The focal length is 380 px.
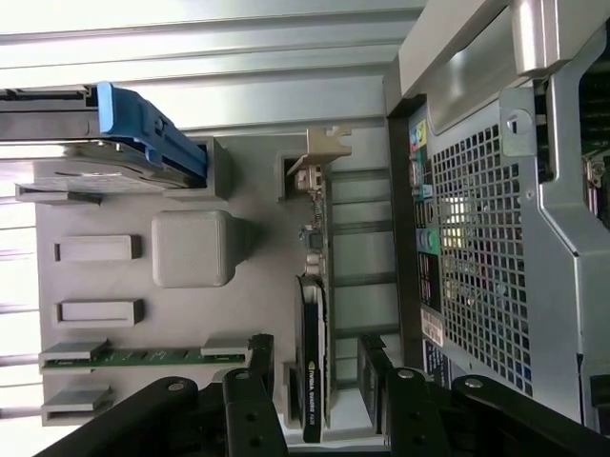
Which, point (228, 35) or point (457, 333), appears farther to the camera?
point (228, 35)

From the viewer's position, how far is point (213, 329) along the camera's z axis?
27.8 centimetres

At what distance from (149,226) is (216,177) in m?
0.072

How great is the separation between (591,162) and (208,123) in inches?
11.06

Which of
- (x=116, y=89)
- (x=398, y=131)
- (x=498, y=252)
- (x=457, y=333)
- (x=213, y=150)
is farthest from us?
(x=398, y=131)

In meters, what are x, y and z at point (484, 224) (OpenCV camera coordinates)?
(0.083, -0.004, 0.171)

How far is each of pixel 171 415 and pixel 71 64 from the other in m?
0.296

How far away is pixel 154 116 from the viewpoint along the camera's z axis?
0.482 ft

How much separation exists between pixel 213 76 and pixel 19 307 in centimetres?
23.0

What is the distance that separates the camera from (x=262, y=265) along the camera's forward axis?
10.99 inches

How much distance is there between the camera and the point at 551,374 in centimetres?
13.2

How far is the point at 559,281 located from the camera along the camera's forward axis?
12.4 cm

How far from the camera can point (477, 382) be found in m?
0.102

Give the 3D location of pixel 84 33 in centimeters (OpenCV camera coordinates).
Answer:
(-16.7, -15.2, 28.2)

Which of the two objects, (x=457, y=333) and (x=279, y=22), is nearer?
(x=457, y=333)

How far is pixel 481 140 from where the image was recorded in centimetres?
17.1

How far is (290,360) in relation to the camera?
0.922ft

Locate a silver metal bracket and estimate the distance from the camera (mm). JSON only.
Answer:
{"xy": [319, 152], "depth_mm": 158}
